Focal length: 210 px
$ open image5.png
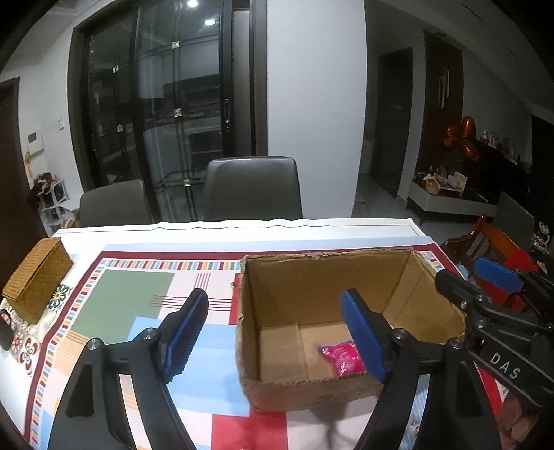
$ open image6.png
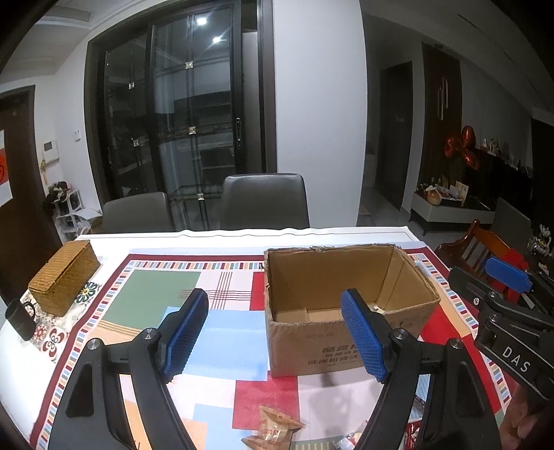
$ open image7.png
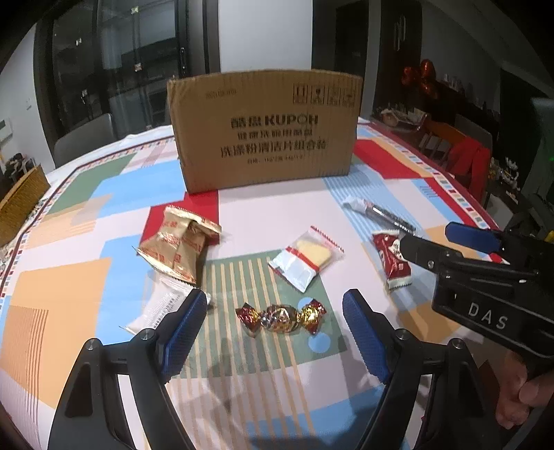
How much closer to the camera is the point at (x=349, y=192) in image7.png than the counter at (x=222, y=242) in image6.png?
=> 14.2 inches
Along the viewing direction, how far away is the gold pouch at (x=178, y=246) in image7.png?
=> About 6.4 inches
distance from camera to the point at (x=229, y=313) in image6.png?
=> About 15.8 inches
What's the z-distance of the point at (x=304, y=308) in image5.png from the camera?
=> About 11.5 inches
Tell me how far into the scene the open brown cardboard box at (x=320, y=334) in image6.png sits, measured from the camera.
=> About 8.5 inches
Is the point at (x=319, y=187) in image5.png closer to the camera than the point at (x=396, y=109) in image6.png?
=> Yes
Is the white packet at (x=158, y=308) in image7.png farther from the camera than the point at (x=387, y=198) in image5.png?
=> No
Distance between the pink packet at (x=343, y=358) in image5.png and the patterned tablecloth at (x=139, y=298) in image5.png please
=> About 15.2 inches
